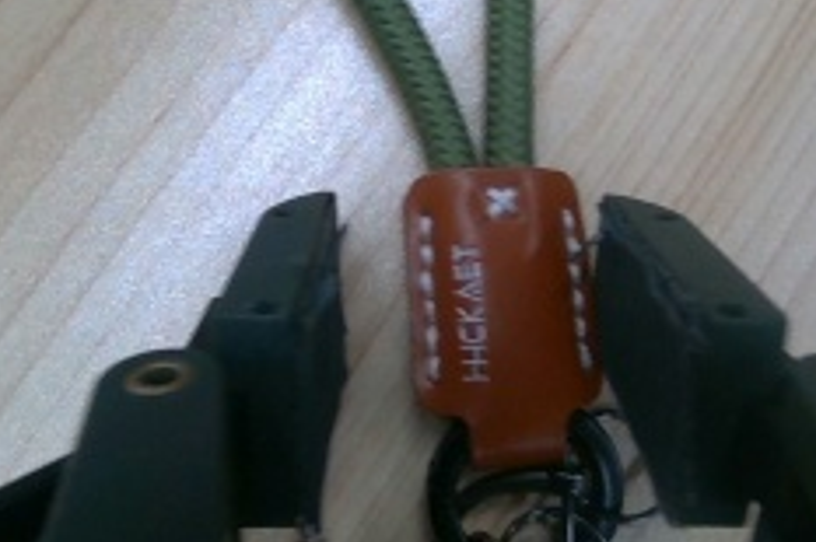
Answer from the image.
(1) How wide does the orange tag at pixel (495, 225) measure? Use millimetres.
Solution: approximately 24 millimetres
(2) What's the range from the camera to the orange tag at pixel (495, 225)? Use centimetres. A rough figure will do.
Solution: approximately 10 centimetres
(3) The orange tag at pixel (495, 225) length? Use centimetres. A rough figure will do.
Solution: approximately 4 centimetres
